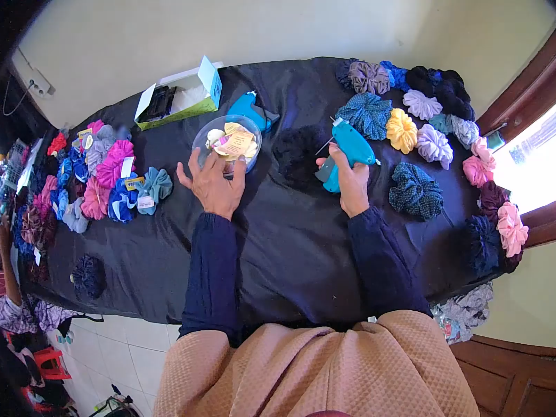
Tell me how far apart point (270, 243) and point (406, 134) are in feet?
1.321

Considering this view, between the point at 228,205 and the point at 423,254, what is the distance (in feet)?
1.356

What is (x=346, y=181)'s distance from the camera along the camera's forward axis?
35.2 centimetres

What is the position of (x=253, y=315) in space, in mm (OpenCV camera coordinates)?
(-51, 204, 371)

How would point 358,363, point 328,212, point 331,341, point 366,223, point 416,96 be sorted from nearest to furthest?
point 358,363, point 331,341, point 366,223, point 328,212, point 416,96

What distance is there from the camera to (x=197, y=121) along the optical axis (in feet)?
1.668

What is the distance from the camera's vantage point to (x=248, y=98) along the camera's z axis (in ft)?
1.611

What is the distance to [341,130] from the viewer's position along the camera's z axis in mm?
364

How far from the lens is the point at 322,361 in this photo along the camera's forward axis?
0.227m

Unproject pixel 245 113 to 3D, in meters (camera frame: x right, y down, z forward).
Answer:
(-0.080, -0.224, 0.469)

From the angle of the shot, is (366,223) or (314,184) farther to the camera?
(314,184)

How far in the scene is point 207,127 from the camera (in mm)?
423

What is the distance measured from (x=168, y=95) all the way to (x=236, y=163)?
35.9cm

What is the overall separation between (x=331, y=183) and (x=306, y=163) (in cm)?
6.7

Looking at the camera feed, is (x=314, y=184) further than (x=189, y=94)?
No

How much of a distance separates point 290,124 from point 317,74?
218 mm

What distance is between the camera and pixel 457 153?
17.26 inches

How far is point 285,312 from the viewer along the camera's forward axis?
0.371 m

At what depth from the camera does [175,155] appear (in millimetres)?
499

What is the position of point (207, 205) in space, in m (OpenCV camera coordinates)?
(-0.128, -0.006, 0.374)

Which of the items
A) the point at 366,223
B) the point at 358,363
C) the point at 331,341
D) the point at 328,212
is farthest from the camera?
the point at 328,212

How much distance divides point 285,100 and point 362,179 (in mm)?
299

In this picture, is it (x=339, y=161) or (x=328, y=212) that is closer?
(x=339, y=161)
